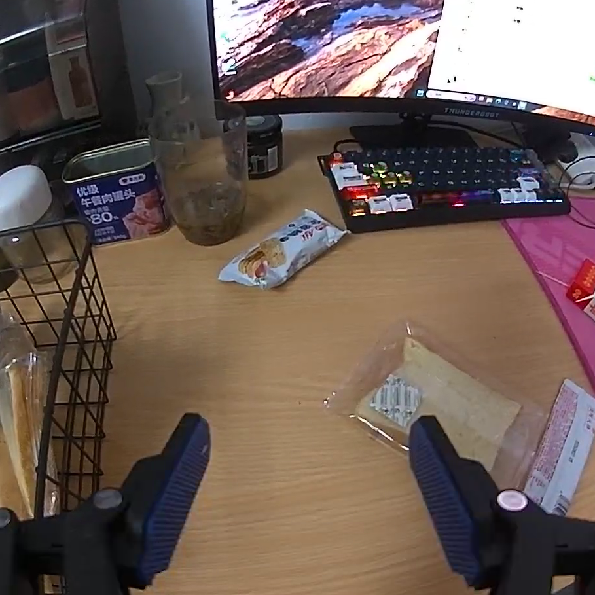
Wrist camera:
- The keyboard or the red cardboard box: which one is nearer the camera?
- the red cardboard box
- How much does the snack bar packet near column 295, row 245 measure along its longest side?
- 9.9 centimetres
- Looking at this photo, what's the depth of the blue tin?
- 32.7 centimetres
